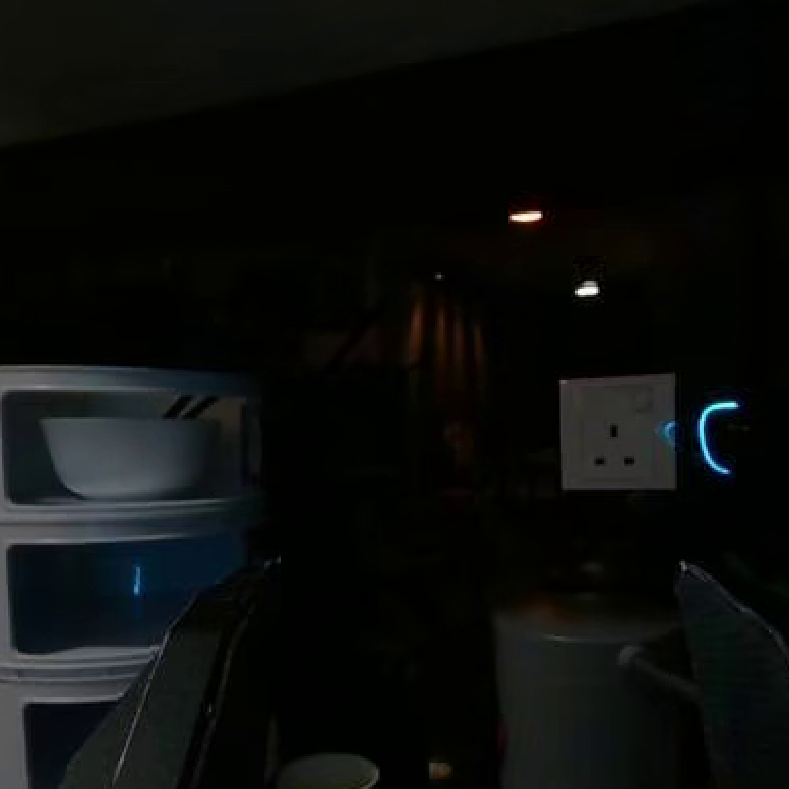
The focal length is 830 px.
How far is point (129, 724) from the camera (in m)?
0.078
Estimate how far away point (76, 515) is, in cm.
53.8
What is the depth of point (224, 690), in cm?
7.9
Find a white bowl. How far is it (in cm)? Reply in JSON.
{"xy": [110, 458], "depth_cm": 55.4}
